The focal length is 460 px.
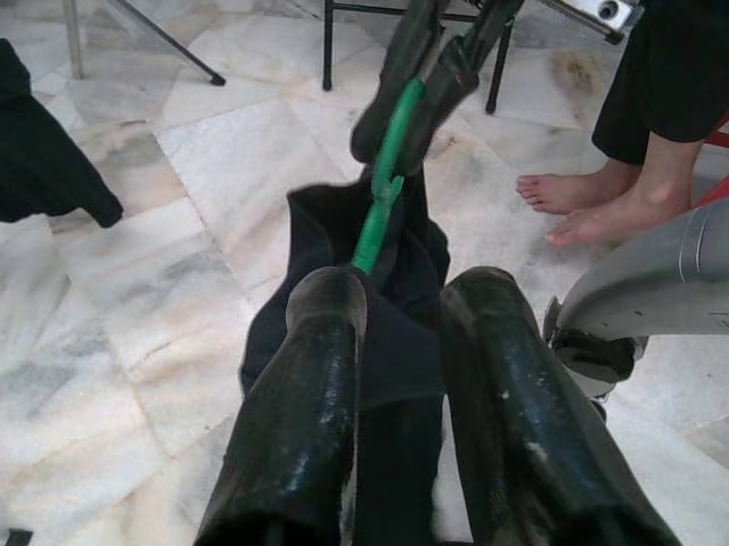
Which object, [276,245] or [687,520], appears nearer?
[687,520]

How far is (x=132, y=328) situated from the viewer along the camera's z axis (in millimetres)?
884

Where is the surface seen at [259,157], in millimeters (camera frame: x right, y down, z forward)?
(-239, -267, 1030)

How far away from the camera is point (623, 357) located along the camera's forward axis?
392 mm

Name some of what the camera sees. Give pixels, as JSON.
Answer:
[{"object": "black garment", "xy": [387, 342]}]

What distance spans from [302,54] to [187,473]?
3.245ft

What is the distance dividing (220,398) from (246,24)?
98.4 cm

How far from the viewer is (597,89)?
1061 mm

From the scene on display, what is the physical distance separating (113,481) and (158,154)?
69.6cm

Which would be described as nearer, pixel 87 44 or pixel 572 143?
pixel 572 143

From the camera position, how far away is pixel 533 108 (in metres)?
1.044

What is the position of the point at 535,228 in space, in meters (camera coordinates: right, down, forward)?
(0.343, -0.096, 0.917)

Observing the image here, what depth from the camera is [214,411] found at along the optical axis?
0.804 m

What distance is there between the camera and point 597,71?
42.73 inches

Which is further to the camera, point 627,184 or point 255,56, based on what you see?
point 255,56

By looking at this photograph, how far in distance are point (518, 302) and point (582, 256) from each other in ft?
2.949

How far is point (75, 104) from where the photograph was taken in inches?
45.25

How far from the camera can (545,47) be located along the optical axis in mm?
1125
